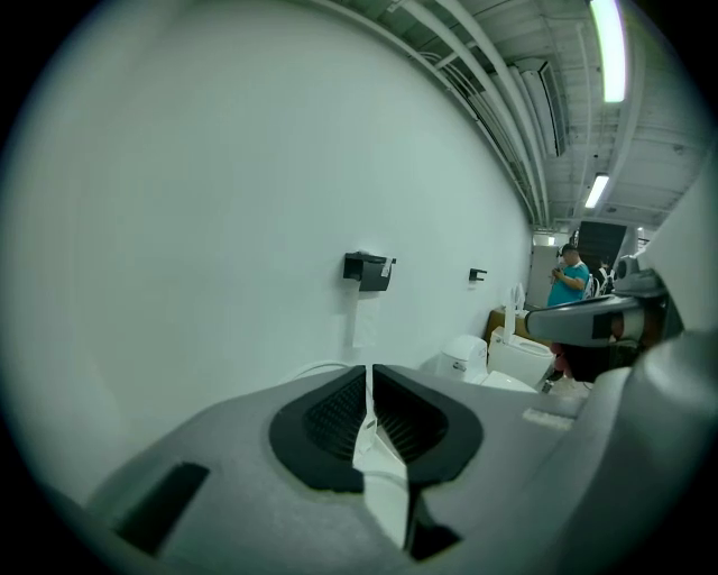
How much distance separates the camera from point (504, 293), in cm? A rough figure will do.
195 centimetres
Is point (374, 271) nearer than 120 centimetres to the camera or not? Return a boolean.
True
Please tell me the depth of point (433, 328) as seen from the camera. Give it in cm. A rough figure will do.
104 centimetres
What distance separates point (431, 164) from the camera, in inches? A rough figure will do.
31 inches
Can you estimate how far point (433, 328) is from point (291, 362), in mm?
869 millimetres
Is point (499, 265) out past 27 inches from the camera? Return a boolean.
True
